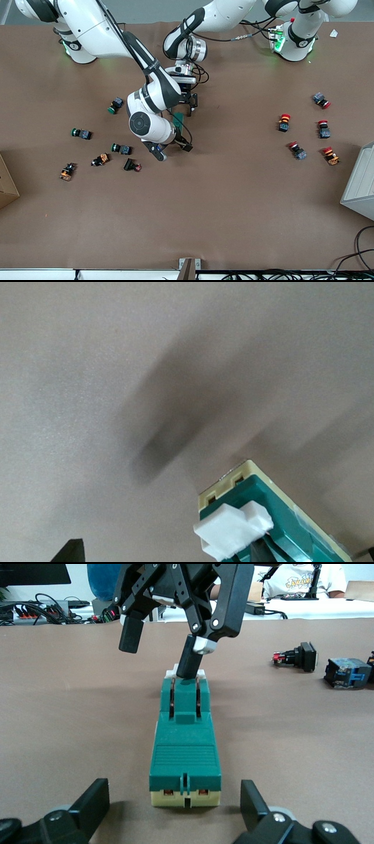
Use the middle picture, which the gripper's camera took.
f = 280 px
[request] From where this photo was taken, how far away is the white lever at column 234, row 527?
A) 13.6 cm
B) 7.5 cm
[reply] A
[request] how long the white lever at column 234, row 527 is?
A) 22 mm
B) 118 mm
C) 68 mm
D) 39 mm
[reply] D
